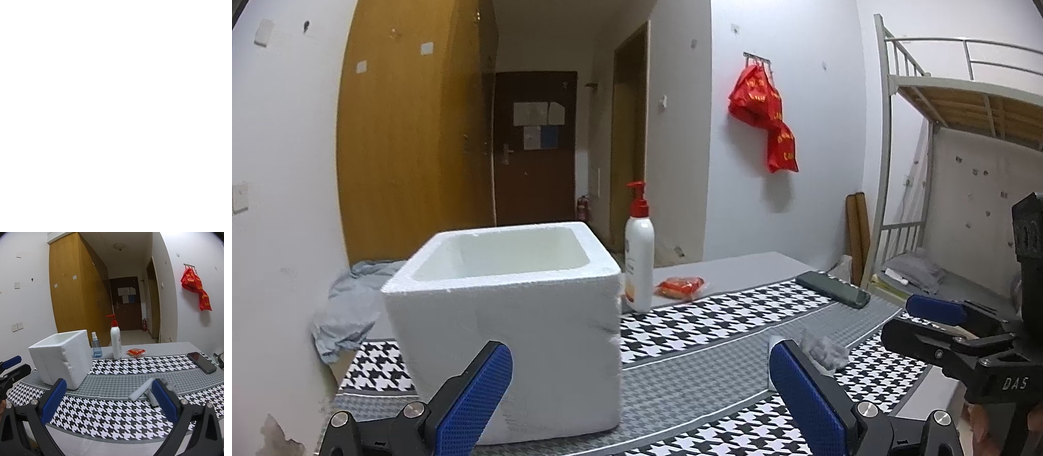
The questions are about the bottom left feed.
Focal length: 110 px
Query: What's the 3D distance the spray bottle at 96,346 to the pump bottle at 116,342, in cm? Reply in plain English.
Result: The Euclidean distance from the spray bottle at 96,346 to the pump bottle at 116,342 measures 11.3cm.
Query: what is distance of the pump bottle at 116,342 to the camera
I need it in cm. Reply in plain English.
Result: The pump bottle at 116,342 has a depth from the camera of 45.3cm.
Query: Please report the distance between the lens and the red packet at 136,352. I need it in cm. Reply in plain English.
Result: The distance from the camera to the red packet at 136,352 is 47.8cm.
Query: Please tell me whether the white foam strip at 140,391 or the point at 116,302 is farther from the camera. Reply in plain English.
Result: In terms of distance to the camera, between the white foam strip at 140,391 and the point at 116,302 the larger belongs to the point at 116,302.
Query: Please tell me the depth of the point at 116,437 as seen from the camera. I need it in cm. Reply in plain English.
Result: The camera sees the point at 116,437 at a depth of 15.5cm.
Query: I want to know how far the point at 99,277 is from the camera. I need it in cm. Reply in plain English.
Result: The distance between the lens and the point at 99,277 is 228.0cm.
Query: What is the distance between the camera and the spray bottle at 96,346, in cm? Reply in plain English.
Result: From the lens, the spray bottle at 96,346 is about 51.3cm away.
Query: Depth to the point at 142,280, please. I need it in cm. Reply in plain English.
Result: In this image, the depth of the point at 142,280 is roughly 298.1cm.
